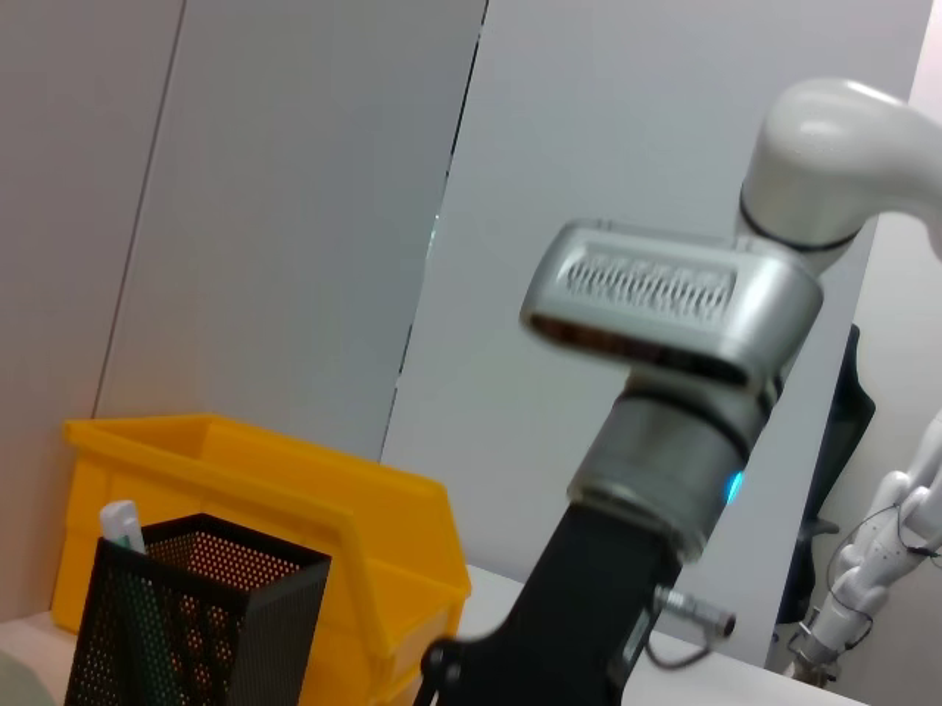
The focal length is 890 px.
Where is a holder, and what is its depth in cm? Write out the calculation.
Position in the image: (193, 624)
Edges: (86, 600), (311, 646)
Span in the image = sqrt((311 - 86)**2 + (646 - 600)**2) = 230 px
True span ~ 9.7 cm
Depth = focal length * true span / span in the image = 890 * 9.7 / 230 = 37.5 cm
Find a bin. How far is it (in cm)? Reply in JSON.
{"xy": [295, 506], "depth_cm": 45.9}
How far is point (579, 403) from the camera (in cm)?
85.5
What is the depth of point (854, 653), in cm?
251.1
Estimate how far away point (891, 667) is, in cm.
248.2
